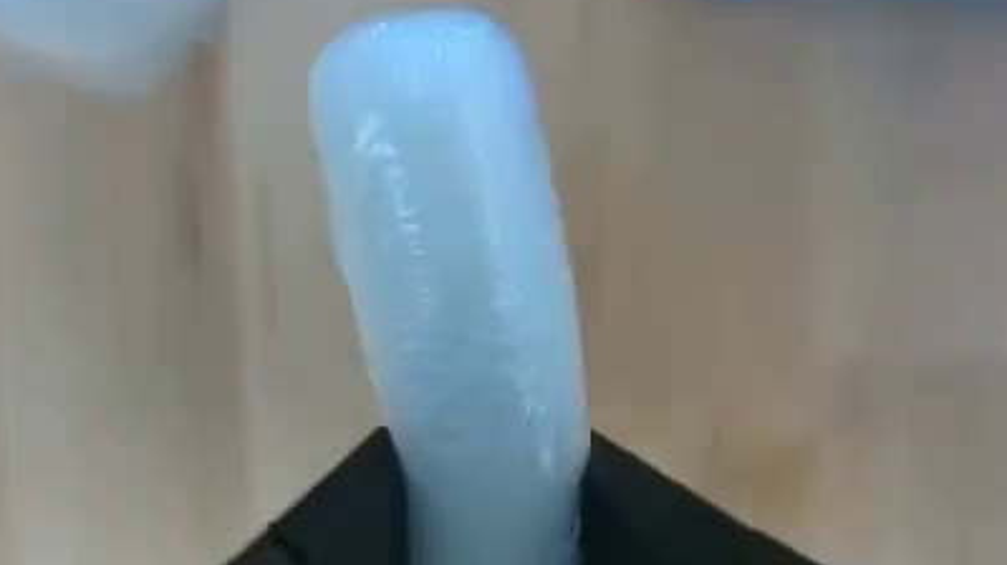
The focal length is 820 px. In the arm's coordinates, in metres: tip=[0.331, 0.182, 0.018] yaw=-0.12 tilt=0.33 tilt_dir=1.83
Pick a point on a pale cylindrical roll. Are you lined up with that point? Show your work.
Pale cylindrical roll: pixel (455, 336)
Going straight down, the gripper lands at: (509, 477)
Error right in the image ≈ -0.005 m
Error up in the image ≈ 0.019 m
Image right, in the arm's axes = (cos(yaw), sin(yaw)) = (cos(-0.12), sin(-0.12)) = (0.993, -0.120)
Image up, in the arm's axes = (-sin(yaw), cos(yaw)) = (0.120, 0.993)
Move = error right × image right + error up × image up = -0.005 × (0.993, -0.120) + 0.019 × (0.120, 0.993) = (-0.003, 0.019) m
Target = tip + move = (0.331, 0.182) + (-0.003, 0.019) = (0.328, 0.201) m
Length of the move = √((-0.003)² + 0.019²) = 0.019 m
Lined up (within 0.02 m)? 0.019 < 0.02, so yes
